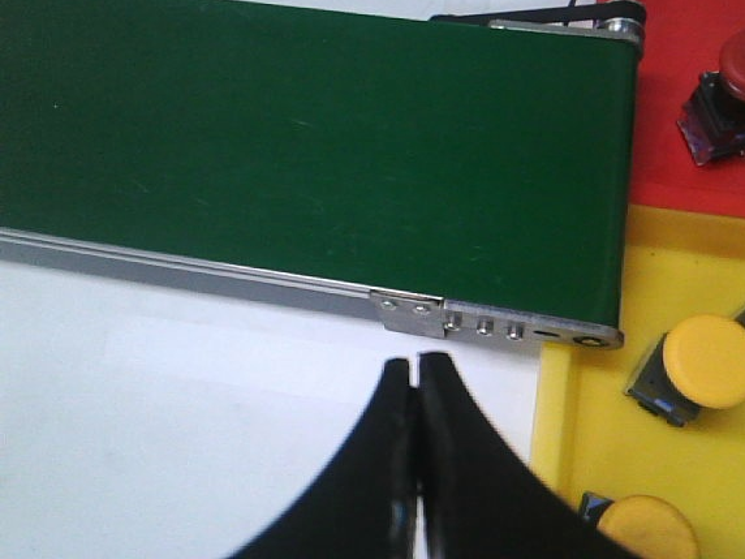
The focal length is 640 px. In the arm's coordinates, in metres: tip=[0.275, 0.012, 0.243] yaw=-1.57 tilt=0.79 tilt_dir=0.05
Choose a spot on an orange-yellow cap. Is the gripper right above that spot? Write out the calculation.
Orange-yellow cap: pixel (641, 523)
Spot straight below the gripper: (453, 486)
Error right in the picture ≈ 0.071 m
Error up in the picture ≈ -0.019 m
Picture right, in the arm's axes = (cos(yaw), sin(yaw)) = (cos(-1.57), sin(-1.57)) = (0.001, -1.000)
Picture up, in the arm's axes = (-sin(yaw), cos(yaw)) = (1.000, 0.001)
Move = error right · picture right + error up · picture up = 0.071 · (0.001, -1.000) + (-0.019) · (1.000, 0.001) = (-0.019, -0.071) m
Goal = tip + move = (0.275, 0.012) + (-0.019, -0.071) = (0.256, -0.059) m
Distance to move = √((-0.019)² + (-0.071)²) = 0.073 m
Lined up (within 0.02 m)? 0.073 ≥ 0.02, so no
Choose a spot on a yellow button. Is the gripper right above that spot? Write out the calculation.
Yellow button: pixel (710, 353)
Spot straight below the gripper: (453, 486)
Error right in the picture ≈ 0.108 m
Error up in the picture ≈ 0.044 m
Picture right, in the arm's axes = (cos(yaw), sin(yaw)) = (cos(-1.57), sin(-1.57)) = (0.001, -1.000)
Picture up, in the arm's axes = (-sin(yaw), cos(yaw)) = (1.000, 0.001)
Move = error right · picture right + error up · picture up = 0.108 · (0.001, -1.000) + 0.044 · (1.000, 0.001) = (0.044, -0.108) m
Goal = tip + move = (0.275, 0.012) + (0.044, -0.108) = (0.319, -0.096) m
Distance to move = √(0.044² + (-0.108)²) = 0.117 m
Lined up (within 0.02 m)? 0.117 ≥ 0.02, so no
